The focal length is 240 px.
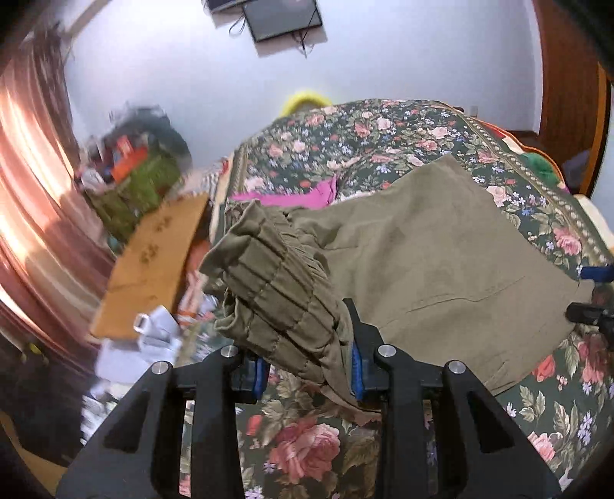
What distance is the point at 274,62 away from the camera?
1084mm

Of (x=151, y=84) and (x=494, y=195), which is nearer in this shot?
(x=494, y=195)

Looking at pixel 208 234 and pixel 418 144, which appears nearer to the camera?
pixel 418 144

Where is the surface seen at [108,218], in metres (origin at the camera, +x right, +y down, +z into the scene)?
(-1.406, -0.205, 1.216)

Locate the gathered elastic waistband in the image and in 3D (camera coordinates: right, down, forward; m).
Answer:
(276,292), at (-0.011, 0.017, 0.086)

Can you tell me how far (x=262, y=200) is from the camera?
1.700 feet

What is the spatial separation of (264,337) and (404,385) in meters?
0.053

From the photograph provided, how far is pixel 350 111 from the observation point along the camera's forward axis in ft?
2.197

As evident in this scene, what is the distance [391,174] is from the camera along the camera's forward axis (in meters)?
0.363

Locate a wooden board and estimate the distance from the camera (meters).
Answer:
(154, 261), 0.553 meters

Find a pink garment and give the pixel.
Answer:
[296, 196]

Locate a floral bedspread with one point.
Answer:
(307, 453)

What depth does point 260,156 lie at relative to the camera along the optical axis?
65.1 cm

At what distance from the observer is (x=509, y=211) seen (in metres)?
0.282

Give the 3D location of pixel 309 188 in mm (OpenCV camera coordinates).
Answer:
(3, -146, 571)

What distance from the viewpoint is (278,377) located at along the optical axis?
7.90 inches

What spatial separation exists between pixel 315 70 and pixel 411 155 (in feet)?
3.761

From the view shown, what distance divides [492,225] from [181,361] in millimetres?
465

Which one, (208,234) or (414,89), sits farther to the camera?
(414,89)

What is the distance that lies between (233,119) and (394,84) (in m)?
1.081

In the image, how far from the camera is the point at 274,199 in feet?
1.735
